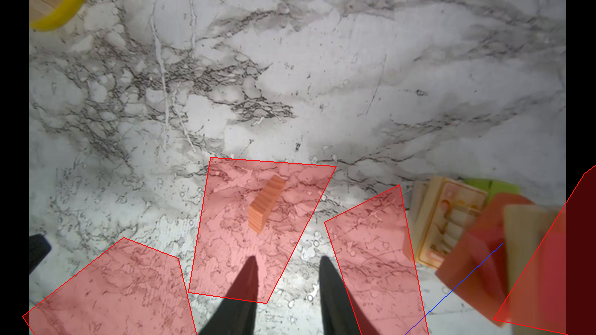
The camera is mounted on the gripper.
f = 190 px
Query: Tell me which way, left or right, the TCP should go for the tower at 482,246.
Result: right
